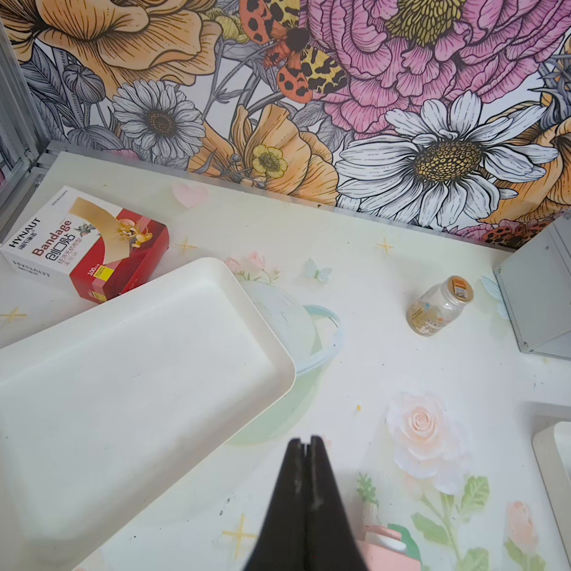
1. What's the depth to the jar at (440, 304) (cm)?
43.8 centimetres.
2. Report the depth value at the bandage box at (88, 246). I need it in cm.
36.4 centimetres.
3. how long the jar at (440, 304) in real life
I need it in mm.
101 millimetres.
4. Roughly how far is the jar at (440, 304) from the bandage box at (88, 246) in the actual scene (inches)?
17.4 inches.
